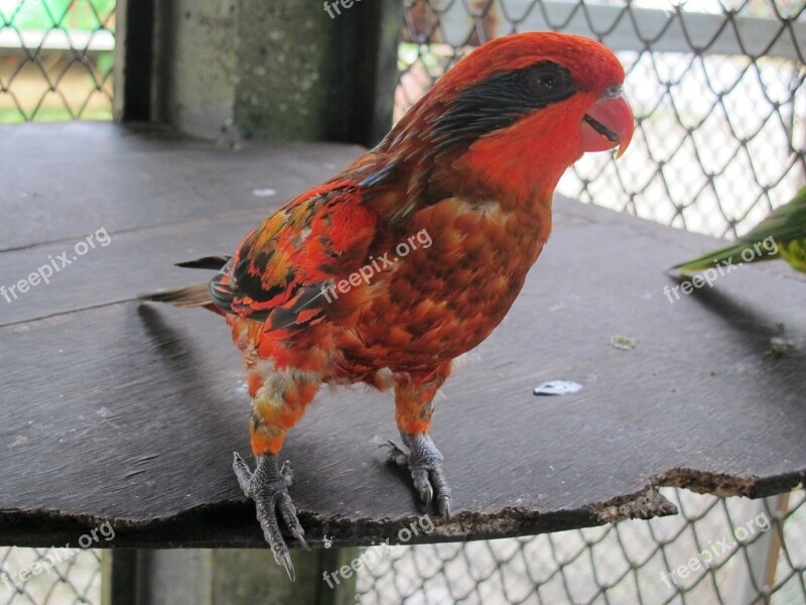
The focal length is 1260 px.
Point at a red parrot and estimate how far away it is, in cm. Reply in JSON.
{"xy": [408, 250], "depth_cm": 38.9}
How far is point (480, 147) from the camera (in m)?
0.38
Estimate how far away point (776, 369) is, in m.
0.55
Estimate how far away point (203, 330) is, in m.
0.55
